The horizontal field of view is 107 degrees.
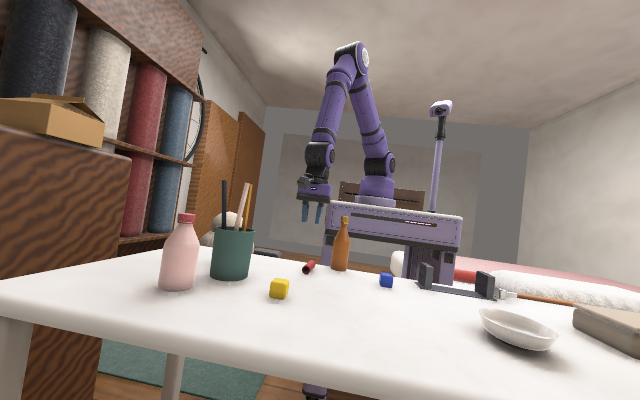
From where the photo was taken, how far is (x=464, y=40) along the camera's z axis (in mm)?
2297

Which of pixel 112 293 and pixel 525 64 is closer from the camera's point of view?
pixel 112 293

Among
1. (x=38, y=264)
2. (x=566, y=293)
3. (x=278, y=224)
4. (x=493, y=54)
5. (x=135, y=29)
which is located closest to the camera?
(x=38, y=264)

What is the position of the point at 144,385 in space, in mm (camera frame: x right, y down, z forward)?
(-801, 847, 1086)

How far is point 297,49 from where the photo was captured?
2.755 m

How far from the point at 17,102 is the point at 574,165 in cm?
479.8

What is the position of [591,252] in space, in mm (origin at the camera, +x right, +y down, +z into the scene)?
(3136, 606, 2749)

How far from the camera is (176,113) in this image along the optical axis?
173.1 cm

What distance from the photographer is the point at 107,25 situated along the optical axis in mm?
1155

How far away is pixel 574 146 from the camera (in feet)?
10.279

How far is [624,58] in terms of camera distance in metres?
2.257

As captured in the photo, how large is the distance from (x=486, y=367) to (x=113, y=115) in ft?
5.802

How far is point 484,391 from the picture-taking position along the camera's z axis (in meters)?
0.274

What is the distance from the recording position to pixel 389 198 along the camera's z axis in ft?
3.467

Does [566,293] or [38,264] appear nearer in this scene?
[38,264]

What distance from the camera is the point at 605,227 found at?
2.636 m

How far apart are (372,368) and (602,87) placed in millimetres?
4242

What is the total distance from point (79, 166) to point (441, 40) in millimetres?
2904

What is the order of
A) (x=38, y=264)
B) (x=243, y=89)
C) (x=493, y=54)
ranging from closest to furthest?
(x=38, y=264)
(x=493, y=54)
(x=243, y=89)

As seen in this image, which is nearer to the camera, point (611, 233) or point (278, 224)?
point (611, 233)

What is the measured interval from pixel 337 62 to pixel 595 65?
3271 mm

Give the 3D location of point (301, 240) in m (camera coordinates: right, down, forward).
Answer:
(-0.457, 1.000, 5.879)

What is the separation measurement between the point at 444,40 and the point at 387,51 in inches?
21.74
